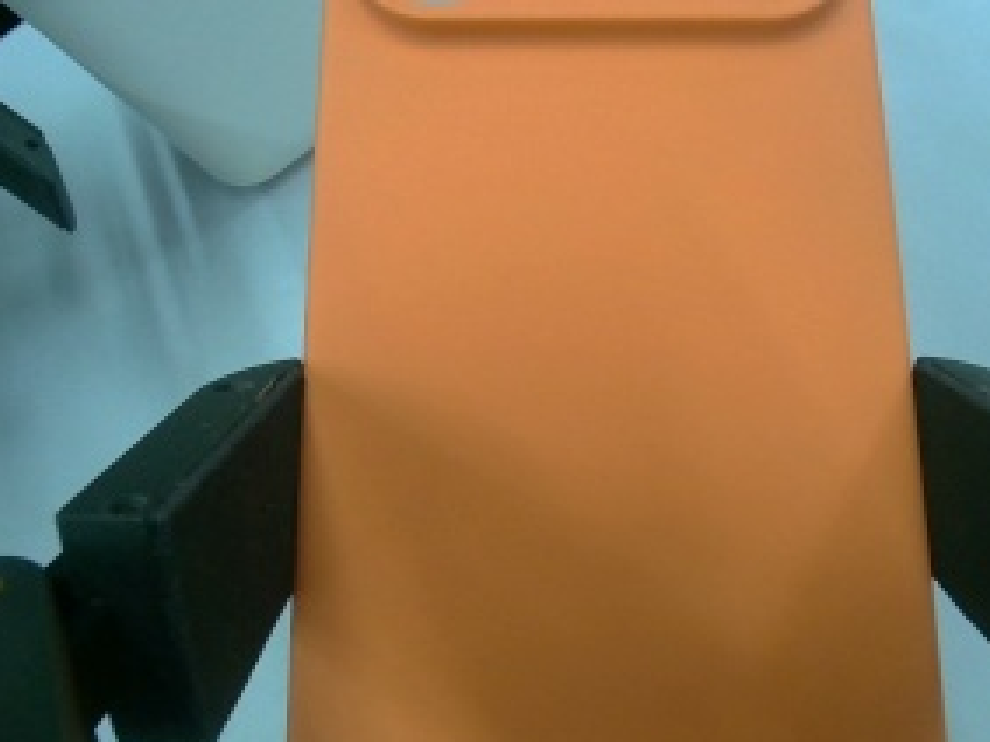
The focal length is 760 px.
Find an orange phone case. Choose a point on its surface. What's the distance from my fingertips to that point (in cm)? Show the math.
Where the fingertips would meet: at (611, 464), depth ≈ 11.2 cm
Orange phone case: at (610, 638), depth ≈ 8.1 cm
Forward = object depth − fingertip depth = 8.1 − 11.2 = -3.1 cm
Right of the fingertips ≈ -0.3 cm
Down from the fingertips ≈ 1.7 cm
Total distance = √(forward² + right² + down²) = √((-3.1)² + (-0.3)² + 1.7²) = 3.5 cm
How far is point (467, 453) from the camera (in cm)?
8.3
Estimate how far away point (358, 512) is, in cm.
8.2
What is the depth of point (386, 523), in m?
0.082
